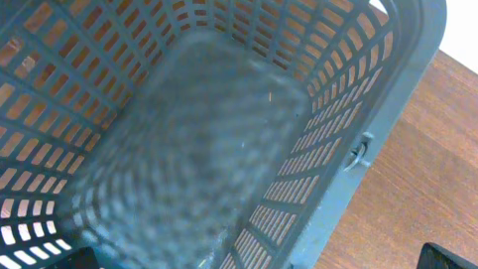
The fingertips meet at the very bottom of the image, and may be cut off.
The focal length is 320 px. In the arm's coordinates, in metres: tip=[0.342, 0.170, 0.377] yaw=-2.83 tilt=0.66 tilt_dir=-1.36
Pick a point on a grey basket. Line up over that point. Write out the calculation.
Grey basket: at (409, 30)
Where the gripper would land: (238, 225)
Offset right in the image ≈ 0.120 m
Offset up in the image ≈ 0.150 m
Image right, in the arm's axes = (cos(yaw), sin(yaw)) = (cos(-2.83), sin(-2.83)) = (-0.952, -0.307)
Image up, in the arm's axes = (-sin(yaw), cos(yaw)) = (0.307, -0.952)
Move = offset right × image right + offset up × image up = 0.120 × (-0.952, -0.307) + 0.150 × (0.307, -0.952) = (-0.068, -0.180) m
Target = tip + move = (0.342, 0.170) + (-0.068, -0.180) = (0.274, -0.010) m
Length of the move = √((-0.068)² + (-0.180)²) = 0.192 m
Lined up to begin with (within 0.02 m)? 0.192 ≥ 0.02, so no
